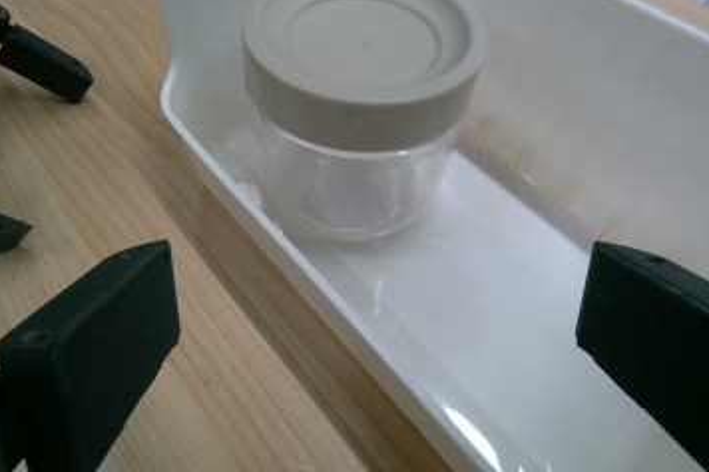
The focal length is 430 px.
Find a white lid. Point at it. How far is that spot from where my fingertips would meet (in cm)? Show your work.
Where the fingertips would meet: at (372, 257), depth ≈ 11.2 cm
White lid: at (363, 60), depth ≈ 13.6 cm
Forward = object depth - fingertip depth = 13.6 - 11.2 = 2.4 cm
Right of the fingertips ≈ -0.1 cm
Down from the fingertips ≈ -6.0 cm
Straight-line distance = sqrt(forward^2 + right^2 + down^2) = sqrt(2.4^2 + (-0.1)^2 + (-6.0)^2) = 6.5 cm
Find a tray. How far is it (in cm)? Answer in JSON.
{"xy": [610, 152], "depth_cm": 18.1}
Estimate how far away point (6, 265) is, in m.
0.187
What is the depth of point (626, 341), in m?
0.080
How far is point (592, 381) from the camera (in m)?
0.170
